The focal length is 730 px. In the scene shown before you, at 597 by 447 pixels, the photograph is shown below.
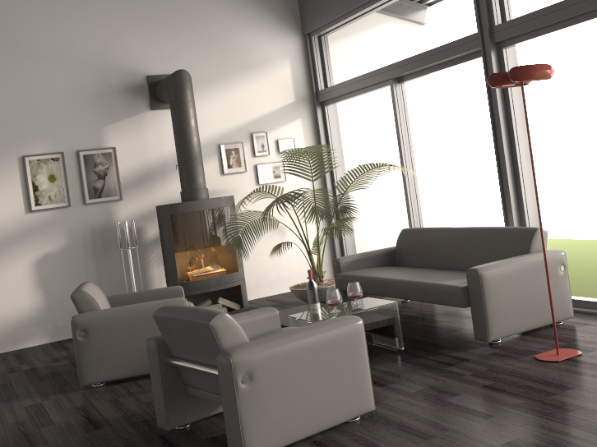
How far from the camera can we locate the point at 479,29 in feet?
19.9

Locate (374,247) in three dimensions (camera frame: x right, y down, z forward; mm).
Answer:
(972, 307, 9296)

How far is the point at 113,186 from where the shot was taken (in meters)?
7.86

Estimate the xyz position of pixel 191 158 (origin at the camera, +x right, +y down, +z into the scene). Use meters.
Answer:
(-1.11, -0.67, 7.57)

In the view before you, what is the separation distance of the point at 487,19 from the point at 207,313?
3785 millimetres

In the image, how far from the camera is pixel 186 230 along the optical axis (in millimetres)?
7495

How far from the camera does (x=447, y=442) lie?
11.1 feet

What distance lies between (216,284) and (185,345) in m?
3.75

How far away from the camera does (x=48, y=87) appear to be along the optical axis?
759 centimetres

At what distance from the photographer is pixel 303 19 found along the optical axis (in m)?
8.79

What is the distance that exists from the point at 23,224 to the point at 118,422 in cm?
367

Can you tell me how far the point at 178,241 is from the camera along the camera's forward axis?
7.49 metres

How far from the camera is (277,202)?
7.06 m

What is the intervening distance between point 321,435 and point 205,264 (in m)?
4.43

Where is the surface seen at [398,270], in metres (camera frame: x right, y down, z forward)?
(0.86, 0.40, 6.25)

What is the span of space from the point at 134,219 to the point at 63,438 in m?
3.55

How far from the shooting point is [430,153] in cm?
970

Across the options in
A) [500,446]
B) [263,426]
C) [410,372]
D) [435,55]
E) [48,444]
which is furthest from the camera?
[435,55]

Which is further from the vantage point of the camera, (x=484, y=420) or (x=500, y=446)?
(x=484, y=420)

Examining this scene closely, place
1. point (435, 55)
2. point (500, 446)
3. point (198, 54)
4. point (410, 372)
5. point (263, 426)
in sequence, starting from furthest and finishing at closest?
point (198, 54) → point (435, 55) → point (410, 372) → point (263, 426) → point (500, 446)

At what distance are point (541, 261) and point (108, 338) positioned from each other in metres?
3.16

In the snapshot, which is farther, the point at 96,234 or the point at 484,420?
the point at 96,234

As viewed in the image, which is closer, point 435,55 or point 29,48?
point 435,55
